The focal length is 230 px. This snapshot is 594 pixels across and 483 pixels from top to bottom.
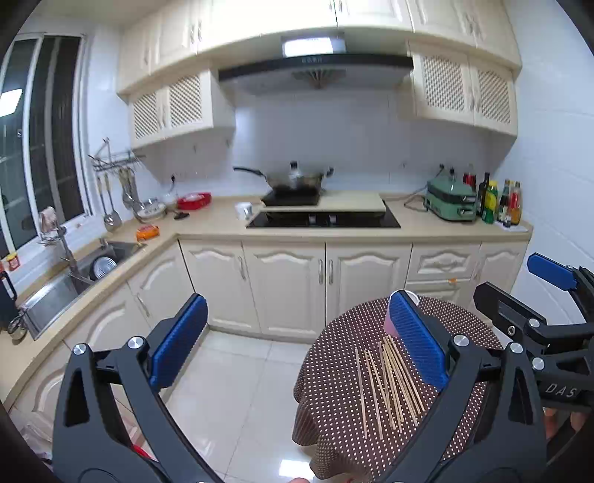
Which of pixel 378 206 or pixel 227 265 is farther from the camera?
pixel 227 265

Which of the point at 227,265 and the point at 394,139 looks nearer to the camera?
the point at 227,265

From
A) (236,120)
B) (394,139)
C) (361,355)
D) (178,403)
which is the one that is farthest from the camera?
(236,120)

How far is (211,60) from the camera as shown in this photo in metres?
0.984

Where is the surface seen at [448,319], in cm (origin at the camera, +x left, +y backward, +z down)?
(-45.6, -54.9, 27.5)

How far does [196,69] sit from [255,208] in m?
0.951

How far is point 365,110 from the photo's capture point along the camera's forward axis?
1.246 meters

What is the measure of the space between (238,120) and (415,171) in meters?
1.226

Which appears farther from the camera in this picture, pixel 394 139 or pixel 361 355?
pixel 394 139

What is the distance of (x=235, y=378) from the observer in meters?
1.078

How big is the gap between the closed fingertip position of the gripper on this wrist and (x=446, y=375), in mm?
93

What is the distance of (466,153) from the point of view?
118.4 centimetres

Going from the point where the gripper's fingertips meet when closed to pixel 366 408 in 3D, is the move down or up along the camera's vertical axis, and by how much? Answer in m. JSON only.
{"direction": "down", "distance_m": 0.341}

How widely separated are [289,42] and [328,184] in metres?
0.914

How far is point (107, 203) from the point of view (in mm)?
1097

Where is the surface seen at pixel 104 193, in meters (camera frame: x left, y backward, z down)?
(1.250, -1.069, -0.232)

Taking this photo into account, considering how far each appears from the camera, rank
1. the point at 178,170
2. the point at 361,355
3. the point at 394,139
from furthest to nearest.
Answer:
the point at 178,170 > the point at 394,139 > the point at 361,355

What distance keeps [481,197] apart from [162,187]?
2.303 meters

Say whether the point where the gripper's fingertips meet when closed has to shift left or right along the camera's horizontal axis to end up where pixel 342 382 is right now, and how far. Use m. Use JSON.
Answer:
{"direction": "right", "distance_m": 0.101}

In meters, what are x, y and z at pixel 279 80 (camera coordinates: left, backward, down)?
(0.097, -1.006, -0.775)

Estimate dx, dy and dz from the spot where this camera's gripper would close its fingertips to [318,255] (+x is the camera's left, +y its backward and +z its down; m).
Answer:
(-0.091, -0.910, 0.081)

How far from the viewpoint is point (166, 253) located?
1.048 m

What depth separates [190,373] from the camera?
1.068 metres

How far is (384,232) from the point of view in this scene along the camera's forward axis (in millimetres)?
963

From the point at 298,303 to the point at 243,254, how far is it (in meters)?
0.390

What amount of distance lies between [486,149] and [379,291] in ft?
4.147

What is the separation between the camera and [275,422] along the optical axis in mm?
823
